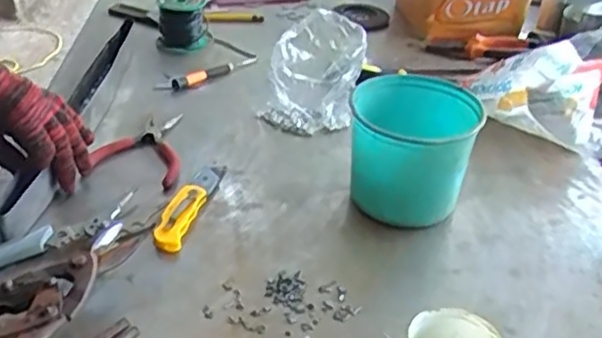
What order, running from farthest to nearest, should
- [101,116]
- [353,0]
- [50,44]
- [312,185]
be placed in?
[50,44] > [353,0] > [101,116] > [312,185]

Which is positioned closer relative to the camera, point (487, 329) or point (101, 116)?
point (487, 329)

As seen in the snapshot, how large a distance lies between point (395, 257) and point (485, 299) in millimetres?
91

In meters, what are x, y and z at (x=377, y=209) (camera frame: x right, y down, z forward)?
(0.073, 0.039, 0.669)

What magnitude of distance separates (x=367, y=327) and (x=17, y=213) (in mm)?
322

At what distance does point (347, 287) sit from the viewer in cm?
60.4

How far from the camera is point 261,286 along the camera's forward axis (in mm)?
589

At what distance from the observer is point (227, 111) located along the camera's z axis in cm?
85.8

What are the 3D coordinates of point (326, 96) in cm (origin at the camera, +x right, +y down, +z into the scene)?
(2.8, -8.1, 78.8)

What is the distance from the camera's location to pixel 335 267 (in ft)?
2.03

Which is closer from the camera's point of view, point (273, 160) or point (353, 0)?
point (273, 160)

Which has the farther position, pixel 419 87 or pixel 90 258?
pixel 419 87

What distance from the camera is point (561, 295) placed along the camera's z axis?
61.8 centimetres

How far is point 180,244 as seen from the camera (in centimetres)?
62.6

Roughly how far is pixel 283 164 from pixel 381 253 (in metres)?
0.16

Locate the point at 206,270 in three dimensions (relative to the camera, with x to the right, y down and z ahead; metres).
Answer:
(-0.082, 0.088, 0.610)

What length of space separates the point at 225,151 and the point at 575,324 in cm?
38.5

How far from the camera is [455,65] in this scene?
0.94 meters

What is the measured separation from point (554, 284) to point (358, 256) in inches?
6.84

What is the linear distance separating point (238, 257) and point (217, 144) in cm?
19.5

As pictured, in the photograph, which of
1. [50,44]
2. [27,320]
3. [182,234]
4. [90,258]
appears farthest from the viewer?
[50,44]

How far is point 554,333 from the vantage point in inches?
22.62

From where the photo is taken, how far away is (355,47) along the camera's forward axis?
0.73 metres
